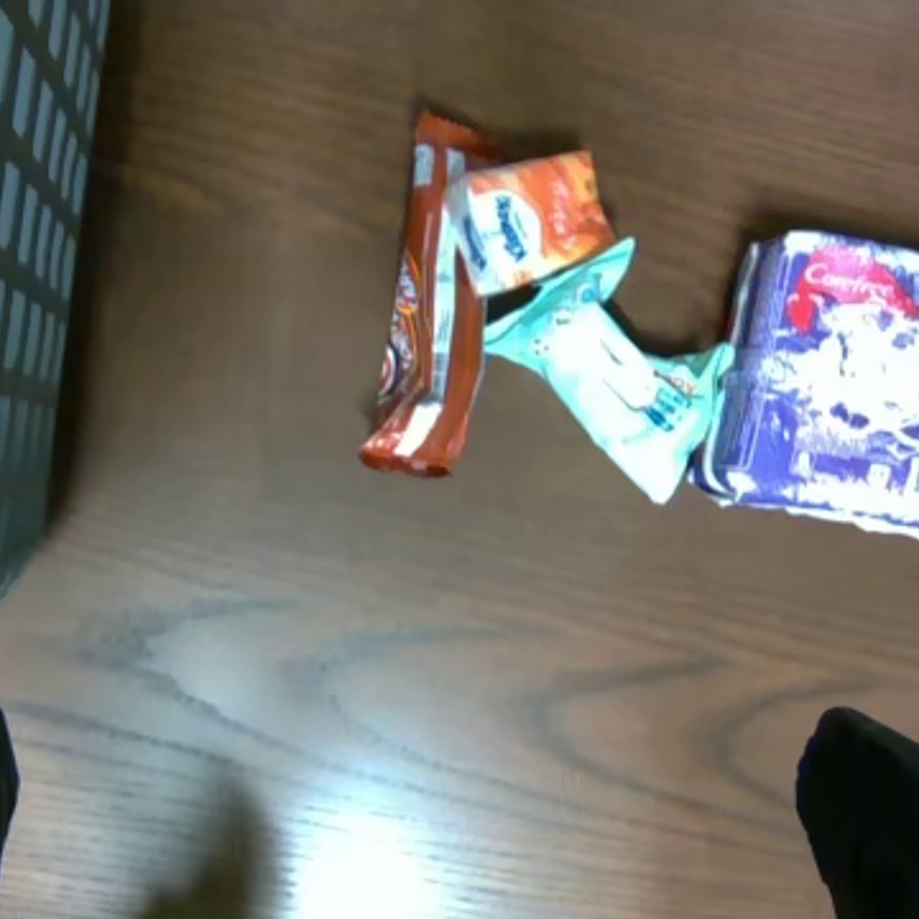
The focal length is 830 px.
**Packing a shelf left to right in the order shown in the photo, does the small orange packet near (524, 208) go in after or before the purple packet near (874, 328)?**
before

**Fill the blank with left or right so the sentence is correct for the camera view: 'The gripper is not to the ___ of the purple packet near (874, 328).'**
right

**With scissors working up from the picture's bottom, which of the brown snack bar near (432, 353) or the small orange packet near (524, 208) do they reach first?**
the brown snack bar

